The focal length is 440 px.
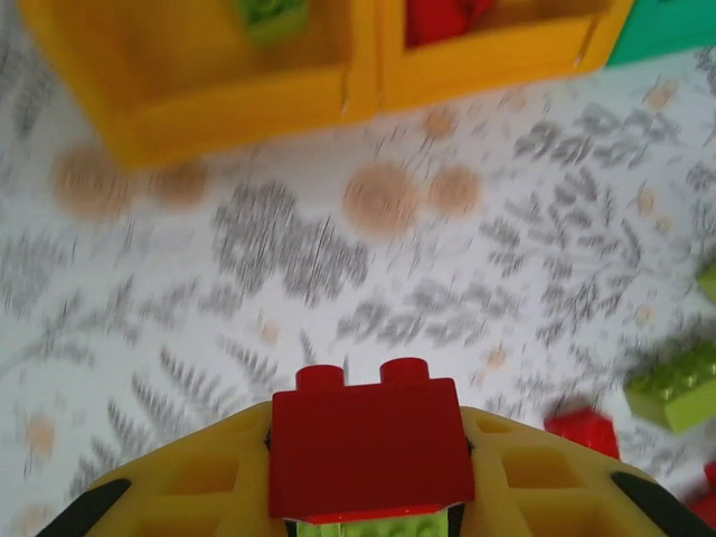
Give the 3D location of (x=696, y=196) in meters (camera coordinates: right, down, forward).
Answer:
(0.205, -0.045, 0.264)

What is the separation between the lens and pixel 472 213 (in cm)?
24.6

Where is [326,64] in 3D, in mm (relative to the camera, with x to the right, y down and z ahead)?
(-19, -108, 229)

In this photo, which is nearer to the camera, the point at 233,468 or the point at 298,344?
the point at 233,468

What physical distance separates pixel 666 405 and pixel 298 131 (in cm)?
23.9

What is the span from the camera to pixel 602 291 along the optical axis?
25.8cm

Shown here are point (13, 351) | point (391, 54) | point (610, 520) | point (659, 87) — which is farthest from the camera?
point (659, 87)

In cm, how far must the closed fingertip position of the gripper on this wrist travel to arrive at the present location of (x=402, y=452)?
2.6

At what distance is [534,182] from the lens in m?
0.250

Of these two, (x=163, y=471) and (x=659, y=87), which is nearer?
(x=163, y=471)

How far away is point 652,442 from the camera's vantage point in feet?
0.872

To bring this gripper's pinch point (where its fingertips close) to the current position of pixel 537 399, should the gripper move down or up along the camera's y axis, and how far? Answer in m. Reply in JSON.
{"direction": "down", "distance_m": 0.042}

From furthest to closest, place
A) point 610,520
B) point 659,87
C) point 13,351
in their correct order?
point 659,87
point 13,351
point 610,520

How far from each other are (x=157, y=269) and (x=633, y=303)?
27.3cm

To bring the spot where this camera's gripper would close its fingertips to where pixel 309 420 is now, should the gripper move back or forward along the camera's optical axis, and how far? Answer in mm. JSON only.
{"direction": "back", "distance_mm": 21}

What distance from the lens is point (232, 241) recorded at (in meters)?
0.229

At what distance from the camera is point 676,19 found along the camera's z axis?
8.39 inches

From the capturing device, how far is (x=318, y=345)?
0.237 m

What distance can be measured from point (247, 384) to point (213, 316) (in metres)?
0.041

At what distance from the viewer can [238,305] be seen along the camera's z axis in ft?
0.755

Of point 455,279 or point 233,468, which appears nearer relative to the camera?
point 233,468

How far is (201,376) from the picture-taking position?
0.229 metres

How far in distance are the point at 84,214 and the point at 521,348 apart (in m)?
0.247

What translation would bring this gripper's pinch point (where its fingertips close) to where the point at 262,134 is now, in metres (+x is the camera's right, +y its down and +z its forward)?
(-0.048, -0.096, 0.106)

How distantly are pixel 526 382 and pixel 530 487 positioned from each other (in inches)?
7.87

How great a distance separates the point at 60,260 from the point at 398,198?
6.97 inches

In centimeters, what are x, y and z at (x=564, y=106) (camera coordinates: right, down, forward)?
(11.8, -9.4, 25.1)
